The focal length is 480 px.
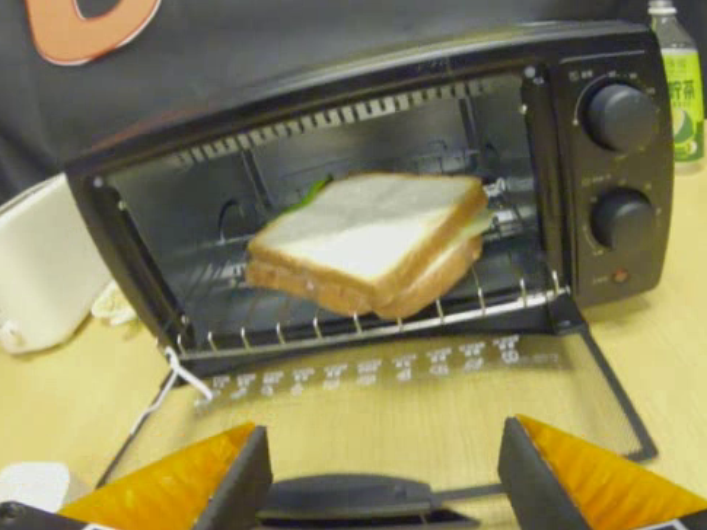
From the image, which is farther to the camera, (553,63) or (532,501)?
(553,63)

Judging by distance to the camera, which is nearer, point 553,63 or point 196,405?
point 553,63

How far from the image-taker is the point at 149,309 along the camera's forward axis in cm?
29.7

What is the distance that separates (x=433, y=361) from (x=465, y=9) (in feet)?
1.798

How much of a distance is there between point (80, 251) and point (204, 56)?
1.200ft

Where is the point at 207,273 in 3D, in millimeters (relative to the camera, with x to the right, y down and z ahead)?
(-113, 7, 357)

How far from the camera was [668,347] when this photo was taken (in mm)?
232

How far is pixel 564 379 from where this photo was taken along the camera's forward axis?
0.812 ft

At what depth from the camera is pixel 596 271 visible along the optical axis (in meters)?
0.238

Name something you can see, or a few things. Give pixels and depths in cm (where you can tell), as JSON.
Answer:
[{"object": "wire rack", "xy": [387, 318]}, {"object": "green bottle", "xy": [681, 86], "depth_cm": 32.9}, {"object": "white toaster", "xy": [29, 265], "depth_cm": 41.2}, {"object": "black toaster oven", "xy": [605, 152], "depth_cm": 20.0}]

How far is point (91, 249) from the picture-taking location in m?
0.513

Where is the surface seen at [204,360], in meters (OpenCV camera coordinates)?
(-0.109, 0.080, 0.330)

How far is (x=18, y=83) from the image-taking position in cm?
63.5

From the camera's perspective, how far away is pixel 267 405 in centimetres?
30.0

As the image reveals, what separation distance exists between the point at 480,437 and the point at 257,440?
5.46 inches

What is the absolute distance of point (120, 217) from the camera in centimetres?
26.6

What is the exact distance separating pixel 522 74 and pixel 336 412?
0.777 ft

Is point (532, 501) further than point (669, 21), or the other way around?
point (669, 21)
